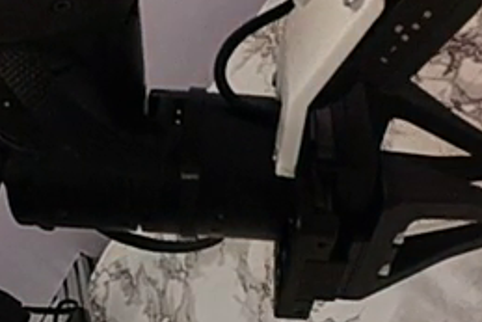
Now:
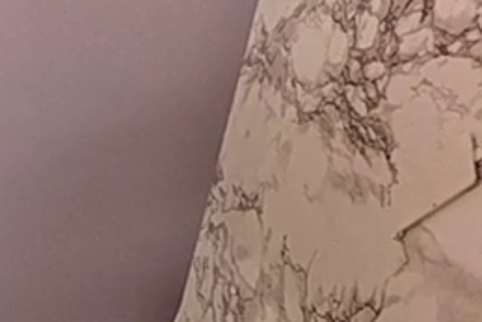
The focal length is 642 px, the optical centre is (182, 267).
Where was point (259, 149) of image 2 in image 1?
hidden
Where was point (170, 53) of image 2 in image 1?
out of view
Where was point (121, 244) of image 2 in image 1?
hidden
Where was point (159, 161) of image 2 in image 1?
hidden
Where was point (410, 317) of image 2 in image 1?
[373, 301]
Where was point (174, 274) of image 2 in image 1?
hidden
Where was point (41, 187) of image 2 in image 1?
hidden
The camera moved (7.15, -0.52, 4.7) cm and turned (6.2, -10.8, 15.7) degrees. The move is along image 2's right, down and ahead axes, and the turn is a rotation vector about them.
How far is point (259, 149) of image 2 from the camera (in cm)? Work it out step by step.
Match in image 1: hidden, so can't triangulate
Depth ~ 51.7 cm
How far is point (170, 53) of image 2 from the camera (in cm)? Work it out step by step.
Match in image 1: out of view, so can't triangulate
Depth ~ 67.7 cm
